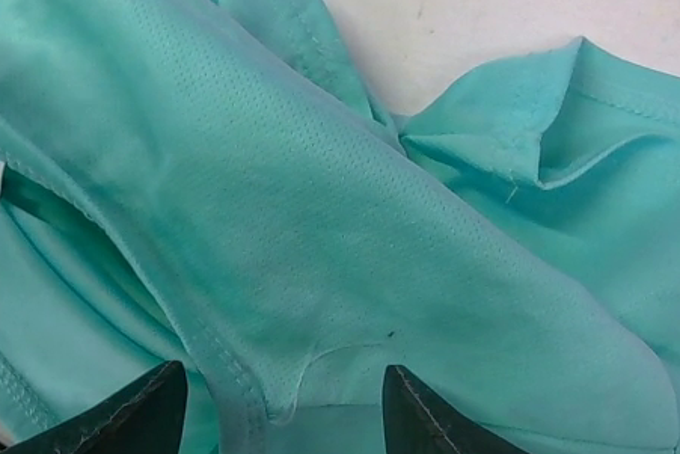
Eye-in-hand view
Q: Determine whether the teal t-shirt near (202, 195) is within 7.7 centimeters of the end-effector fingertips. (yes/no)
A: Yes
